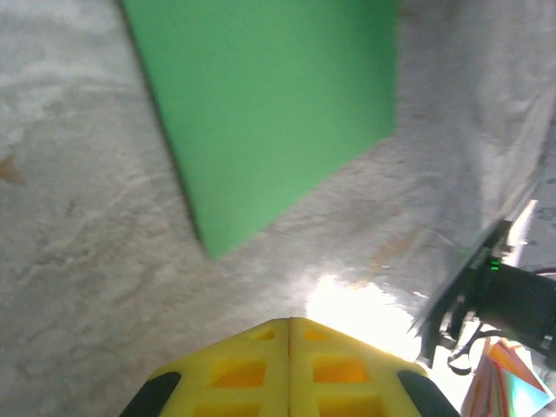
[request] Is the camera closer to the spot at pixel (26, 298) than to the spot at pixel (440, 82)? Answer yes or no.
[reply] Yes
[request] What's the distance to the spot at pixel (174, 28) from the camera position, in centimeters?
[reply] 6.7
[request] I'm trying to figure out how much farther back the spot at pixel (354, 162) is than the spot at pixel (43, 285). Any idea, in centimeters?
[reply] 6.5
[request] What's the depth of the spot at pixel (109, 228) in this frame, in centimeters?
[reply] 6.9
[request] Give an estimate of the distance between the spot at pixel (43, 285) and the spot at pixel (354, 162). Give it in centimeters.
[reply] 10.2
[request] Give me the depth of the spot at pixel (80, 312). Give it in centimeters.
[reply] 6.9
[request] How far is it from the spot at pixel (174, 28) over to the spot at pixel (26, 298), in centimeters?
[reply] 5.8
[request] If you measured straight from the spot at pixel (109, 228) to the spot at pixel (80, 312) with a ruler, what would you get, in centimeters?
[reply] 1.8
